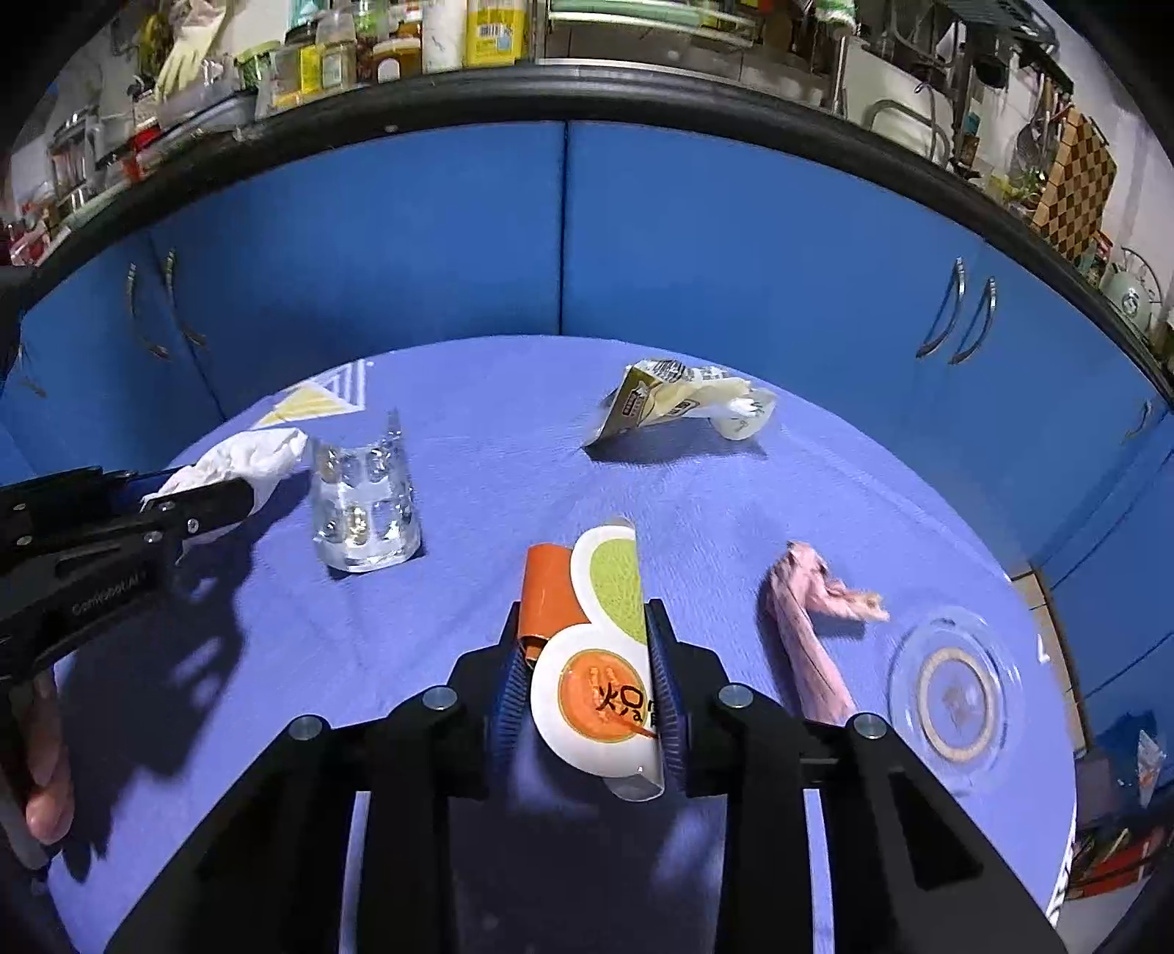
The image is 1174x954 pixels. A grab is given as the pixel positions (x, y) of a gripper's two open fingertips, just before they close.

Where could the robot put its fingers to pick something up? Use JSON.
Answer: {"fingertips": [[723, 590], [880, 666]]}

